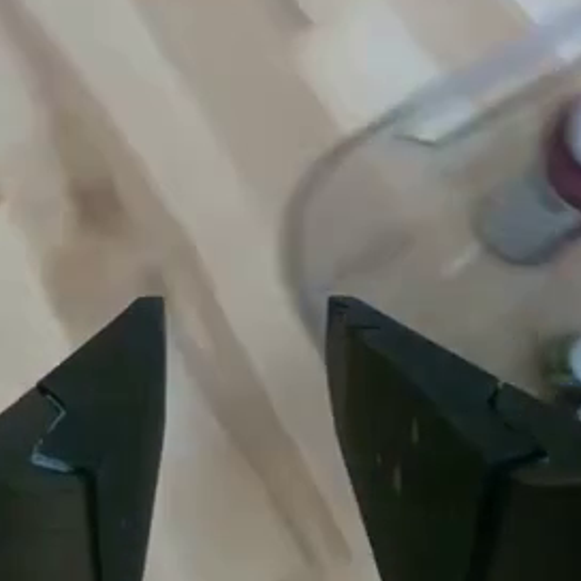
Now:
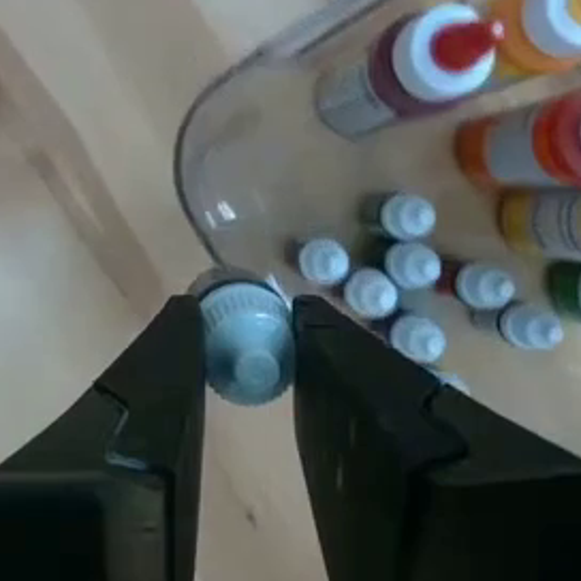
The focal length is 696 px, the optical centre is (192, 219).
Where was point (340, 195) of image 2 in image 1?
[511, 334]
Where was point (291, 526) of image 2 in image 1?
out of view
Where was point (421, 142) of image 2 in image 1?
out of view
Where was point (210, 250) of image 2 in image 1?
hidden
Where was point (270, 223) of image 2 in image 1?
hidden
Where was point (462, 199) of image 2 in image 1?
out of view
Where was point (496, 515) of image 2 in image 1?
on the gripper
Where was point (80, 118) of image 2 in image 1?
[199, 235]
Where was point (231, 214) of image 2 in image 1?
hidden
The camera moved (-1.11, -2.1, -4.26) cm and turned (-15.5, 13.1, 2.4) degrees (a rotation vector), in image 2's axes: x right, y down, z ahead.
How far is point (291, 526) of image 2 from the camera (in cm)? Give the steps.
Same point in image 1: out of view, so can't triangulate
Depth ≈ 31.0 cm
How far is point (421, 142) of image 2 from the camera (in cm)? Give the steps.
Same point in image 1: out of view, so can't triangulate
Depth ≈ 31.4 cm
